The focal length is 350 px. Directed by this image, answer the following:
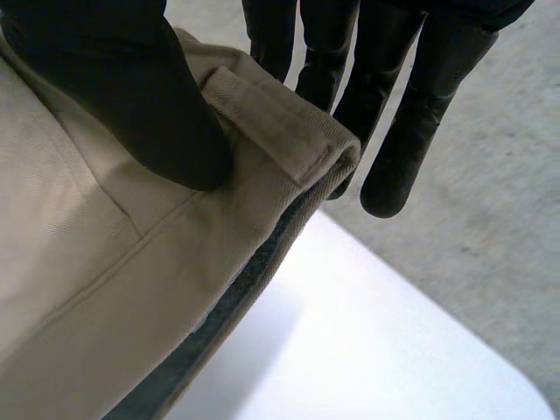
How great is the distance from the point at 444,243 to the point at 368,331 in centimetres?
21.5

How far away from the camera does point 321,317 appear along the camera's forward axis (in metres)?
0.470

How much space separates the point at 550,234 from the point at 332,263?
33.3 centimetres

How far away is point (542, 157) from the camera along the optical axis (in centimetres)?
50.4

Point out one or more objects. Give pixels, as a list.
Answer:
- cloth (105, 289)

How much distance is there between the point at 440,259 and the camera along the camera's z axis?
0.592m

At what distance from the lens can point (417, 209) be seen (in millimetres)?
590

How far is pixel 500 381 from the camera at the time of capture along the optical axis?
0.534 meters

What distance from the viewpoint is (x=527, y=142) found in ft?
1.667

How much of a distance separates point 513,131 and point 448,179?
112 mm

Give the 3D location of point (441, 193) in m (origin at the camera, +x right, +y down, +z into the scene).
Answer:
(0.273, -0.022, 0.570)

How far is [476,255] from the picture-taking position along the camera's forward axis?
1.862 feet

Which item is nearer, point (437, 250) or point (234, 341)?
point (234, 341)

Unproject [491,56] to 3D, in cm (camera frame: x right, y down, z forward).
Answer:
(31.7, -22.3, 50.4)

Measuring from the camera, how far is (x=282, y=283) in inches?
18.90

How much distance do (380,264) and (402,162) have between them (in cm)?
52.6

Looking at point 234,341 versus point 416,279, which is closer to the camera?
point 234,341
